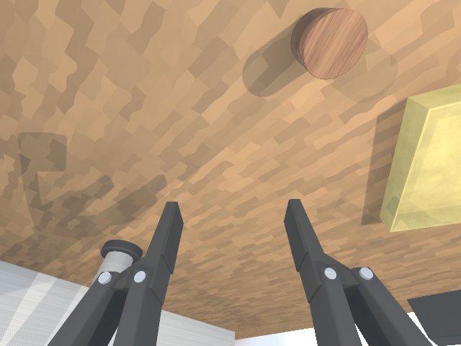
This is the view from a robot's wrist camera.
From the fingertips, the distance to the cylinder located at (329, 41) comes to 148 millimetres.
The TCP must translate sideways to align with point (83, 68), by 164 millimetres left.
For the fingers to line up with point (420, 16), the hand should shift 173 millimetres right.
Laterally, point (287, 162) lies away from the gripper tips by 84 millimetres right.
Along where the gripper points, the separation between its tips and point (420, 16) is 148 millimetres.
